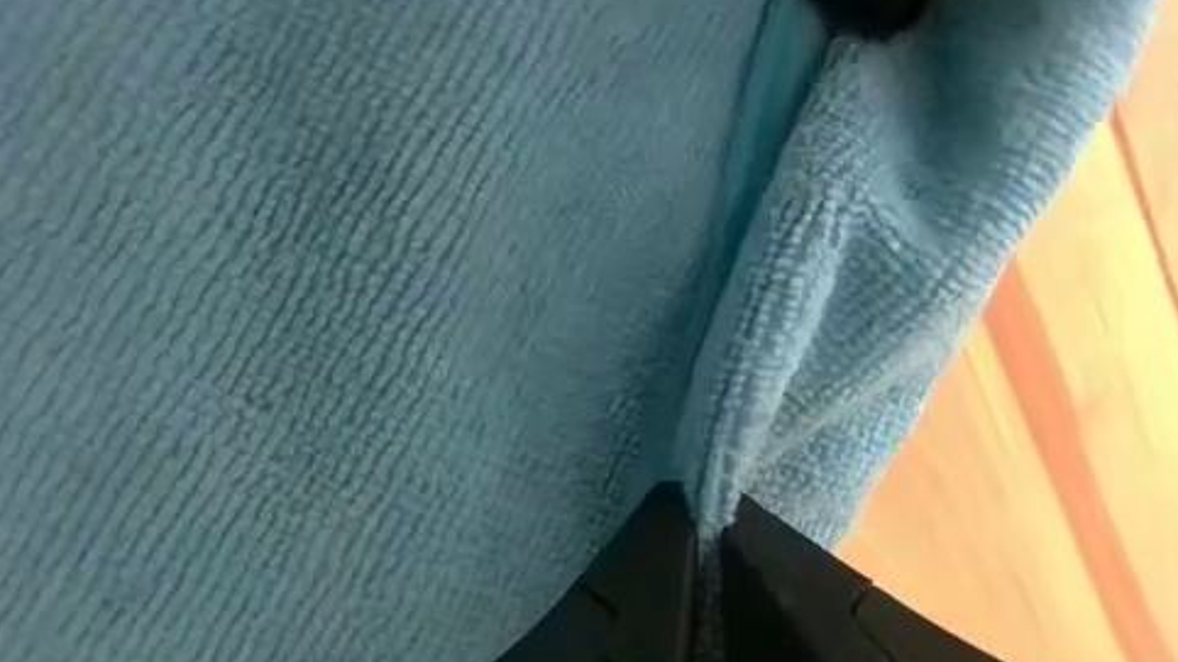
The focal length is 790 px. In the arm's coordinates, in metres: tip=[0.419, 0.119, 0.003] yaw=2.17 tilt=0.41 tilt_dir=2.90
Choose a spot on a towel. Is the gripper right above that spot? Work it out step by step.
Towel: at (282, 313)
Where the gripper would land: (697, 508)
Error right in the image ≈ -0.056 m
Error up in the image ≈ 0.028 m
Image right, in the arm's axes = (cos(yaw), sin(yaw)) = (cos(2.17), sin(2.17)) = (-0.564, 0.826)
Image up, in the arm's axes = (-sin(yaw), cos(yaw)) = (-0.826, -0.564)
Move = error right × image right + error up × image up = -0.056 × (-0.564, 0.826) + 0.028 × (-0.826, -0.564) = (0.008, -0.062) m
New position = tip + move = (0.419, 0.119) + (0.008, -0.062) = (0.427, 0.057) m
Distance to move = √(0.008² + (-0.062)²) = 0.063 m
Lined up (within 0.02 m)? 0.063 ≥ 0.02, so no
